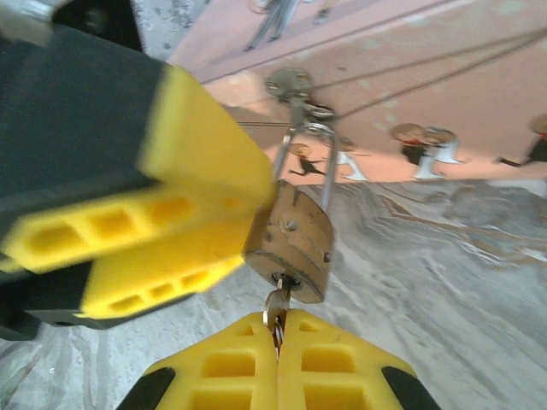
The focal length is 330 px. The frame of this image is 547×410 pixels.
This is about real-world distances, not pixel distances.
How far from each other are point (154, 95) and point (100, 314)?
0.071 m

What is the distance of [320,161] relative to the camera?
17.5cm

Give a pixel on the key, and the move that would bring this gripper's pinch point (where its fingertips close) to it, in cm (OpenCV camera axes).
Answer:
(275, 301), offset (-0.1, -1.0, -0.6)

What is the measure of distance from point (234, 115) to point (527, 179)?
134 mm

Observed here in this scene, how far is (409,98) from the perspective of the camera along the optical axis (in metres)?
0.121

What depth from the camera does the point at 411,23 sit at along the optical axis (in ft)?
0.324

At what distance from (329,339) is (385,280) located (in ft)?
0.269

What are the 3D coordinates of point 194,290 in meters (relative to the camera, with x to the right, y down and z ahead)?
(-0.029, 0.031, 0.120)

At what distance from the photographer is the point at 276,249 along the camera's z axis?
0.281 ft

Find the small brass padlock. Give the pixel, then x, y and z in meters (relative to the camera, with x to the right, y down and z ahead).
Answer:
(291, 240), at (0.004, 0.009, 0.089)

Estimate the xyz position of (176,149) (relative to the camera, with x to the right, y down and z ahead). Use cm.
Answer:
(-2.0, -1.1, 6.8)

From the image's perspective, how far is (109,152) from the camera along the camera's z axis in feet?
0.215

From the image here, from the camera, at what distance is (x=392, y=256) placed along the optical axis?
0.499 ft

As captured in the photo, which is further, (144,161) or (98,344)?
(98,344)

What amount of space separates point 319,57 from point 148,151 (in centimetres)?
8.0

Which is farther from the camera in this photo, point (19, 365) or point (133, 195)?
point (19, 365)

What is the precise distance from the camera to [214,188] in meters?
0.076

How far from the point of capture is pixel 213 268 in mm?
109

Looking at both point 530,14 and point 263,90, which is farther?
point 263,90
